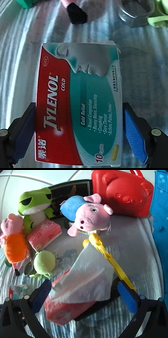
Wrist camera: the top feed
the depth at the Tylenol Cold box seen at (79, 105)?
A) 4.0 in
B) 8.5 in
A)
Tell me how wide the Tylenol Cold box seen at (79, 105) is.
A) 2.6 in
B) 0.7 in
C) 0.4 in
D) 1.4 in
A)
